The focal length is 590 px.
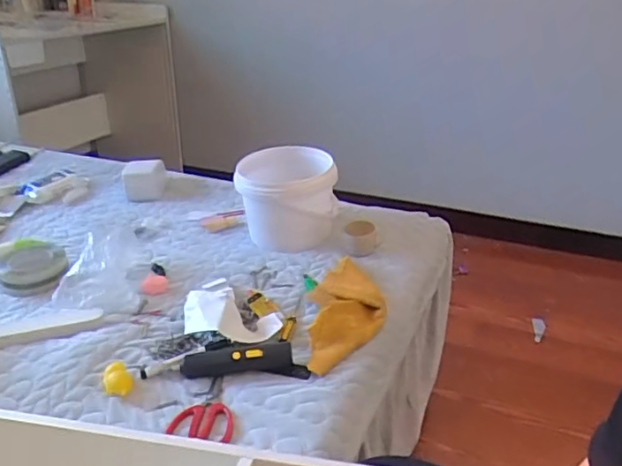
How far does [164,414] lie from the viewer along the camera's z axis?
789 mm

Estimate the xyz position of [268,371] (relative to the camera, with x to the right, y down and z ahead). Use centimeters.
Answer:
(-6.1, 19.8, 83.9)

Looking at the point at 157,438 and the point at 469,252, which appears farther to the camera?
the point at 469,252

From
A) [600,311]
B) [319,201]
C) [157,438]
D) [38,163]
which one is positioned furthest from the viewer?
[600,311]

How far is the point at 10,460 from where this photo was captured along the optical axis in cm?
63.6

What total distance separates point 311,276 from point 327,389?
1.006ft

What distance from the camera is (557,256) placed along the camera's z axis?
1986mm

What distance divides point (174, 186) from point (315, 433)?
84.0 centimetres

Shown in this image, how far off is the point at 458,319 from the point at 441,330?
0.47 meters

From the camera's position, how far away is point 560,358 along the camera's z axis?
1.56 meters

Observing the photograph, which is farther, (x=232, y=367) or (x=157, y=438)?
(x=232, y=367)

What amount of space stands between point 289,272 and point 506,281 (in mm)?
1029

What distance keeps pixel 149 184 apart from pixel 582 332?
125.5 cm

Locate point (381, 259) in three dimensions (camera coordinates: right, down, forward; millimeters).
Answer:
(134, 50, 1116)

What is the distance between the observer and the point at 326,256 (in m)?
1.12

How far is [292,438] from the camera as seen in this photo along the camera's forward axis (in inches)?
28.66

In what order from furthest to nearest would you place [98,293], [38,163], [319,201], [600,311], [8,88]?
[8,88]
[600,311]
[38,163]
[319,201]
[98,293]

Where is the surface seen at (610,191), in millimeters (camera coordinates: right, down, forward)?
(1009, -141, 1970)

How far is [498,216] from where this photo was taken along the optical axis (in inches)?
82.85

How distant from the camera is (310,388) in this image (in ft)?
2.65

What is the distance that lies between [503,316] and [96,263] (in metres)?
1.20

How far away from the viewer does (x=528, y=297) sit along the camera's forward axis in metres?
1.79

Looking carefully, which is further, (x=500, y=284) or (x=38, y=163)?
(x=500, y=284)
